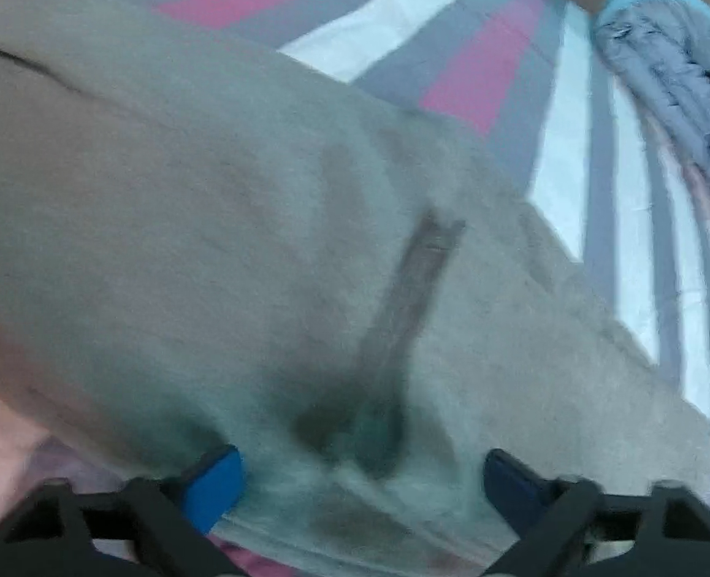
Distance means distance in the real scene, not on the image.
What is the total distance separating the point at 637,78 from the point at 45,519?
97.8 centimetres

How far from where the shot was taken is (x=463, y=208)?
0.303 m

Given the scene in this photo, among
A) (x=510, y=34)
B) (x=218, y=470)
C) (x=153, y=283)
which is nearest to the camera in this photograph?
(x=218, y=470)

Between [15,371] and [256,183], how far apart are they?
0.502ft

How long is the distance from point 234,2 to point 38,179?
26.0 centimetres

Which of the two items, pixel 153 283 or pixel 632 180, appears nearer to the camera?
pixel 153 283

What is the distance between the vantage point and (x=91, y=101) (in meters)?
0.224

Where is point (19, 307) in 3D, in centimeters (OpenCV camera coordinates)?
(-14.8, 0.3, 16.3)

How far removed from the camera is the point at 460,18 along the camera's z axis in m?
0.504

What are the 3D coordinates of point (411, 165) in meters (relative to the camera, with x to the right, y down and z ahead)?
(0.037, -0.083, 0.299)

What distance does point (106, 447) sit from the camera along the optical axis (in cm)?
15.7

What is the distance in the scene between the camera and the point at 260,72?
11.26 inches

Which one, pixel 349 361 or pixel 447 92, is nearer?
pixel 349 361

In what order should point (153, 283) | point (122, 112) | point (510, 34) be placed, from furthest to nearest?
1. point (510, 34)
2. point (122, 112)
3. point (153, 283)

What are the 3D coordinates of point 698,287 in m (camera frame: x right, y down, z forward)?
(0.433, -0.018, 0.464)

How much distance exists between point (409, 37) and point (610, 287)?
0.312m

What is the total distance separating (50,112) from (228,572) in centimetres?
26.5

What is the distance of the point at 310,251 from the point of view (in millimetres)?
231

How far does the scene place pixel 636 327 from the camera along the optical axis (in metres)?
0.359

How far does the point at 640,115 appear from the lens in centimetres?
65.2

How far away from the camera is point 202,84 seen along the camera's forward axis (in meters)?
0.261

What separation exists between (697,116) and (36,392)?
1.043 meters
